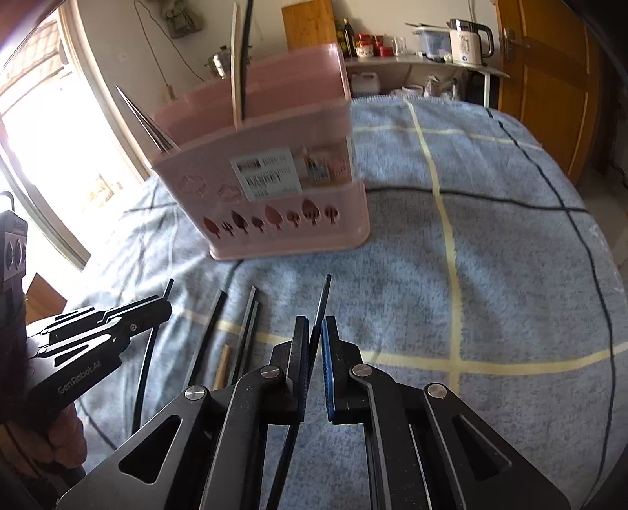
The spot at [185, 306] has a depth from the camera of 7.3 in.
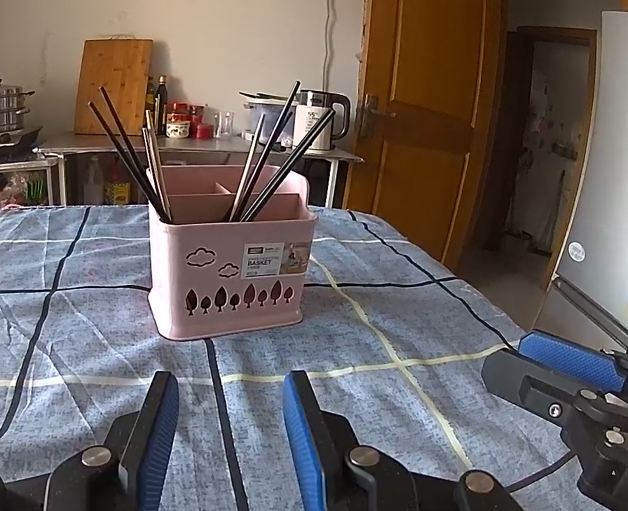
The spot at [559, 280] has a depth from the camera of 37.4 in.
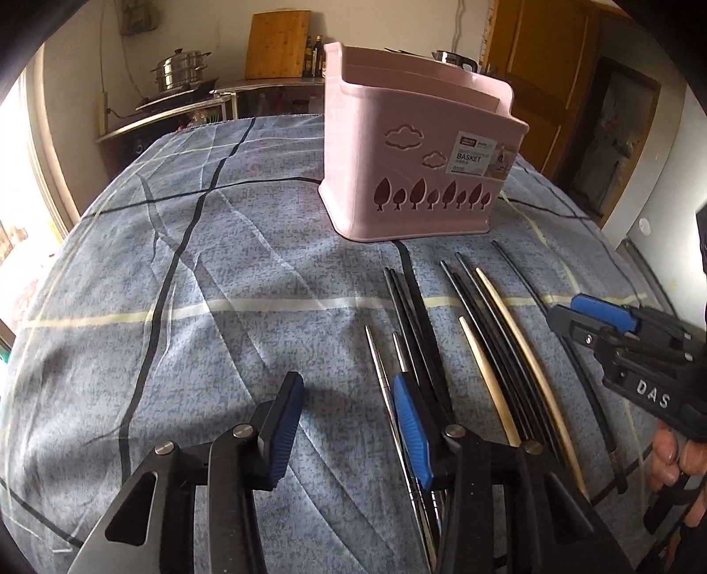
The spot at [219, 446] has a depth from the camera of 2.6 in.
